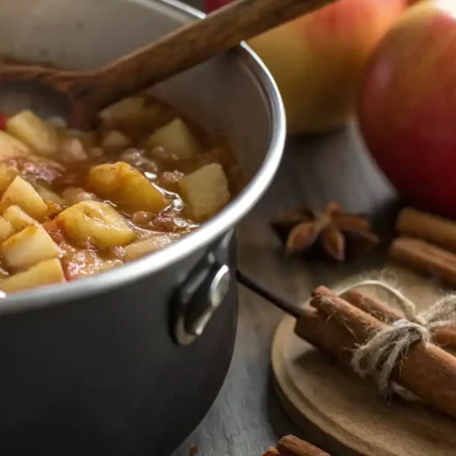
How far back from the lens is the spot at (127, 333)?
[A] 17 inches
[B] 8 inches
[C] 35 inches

A

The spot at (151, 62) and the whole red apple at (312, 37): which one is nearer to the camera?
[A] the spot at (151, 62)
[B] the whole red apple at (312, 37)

A

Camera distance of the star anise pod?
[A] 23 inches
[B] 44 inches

A

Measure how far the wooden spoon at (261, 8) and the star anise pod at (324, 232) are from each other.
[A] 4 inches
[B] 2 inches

A

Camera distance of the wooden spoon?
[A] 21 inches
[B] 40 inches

A

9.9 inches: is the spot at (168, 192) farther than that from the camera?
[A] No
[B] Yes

B

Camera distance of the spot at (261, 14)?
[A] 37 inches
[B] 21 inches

B

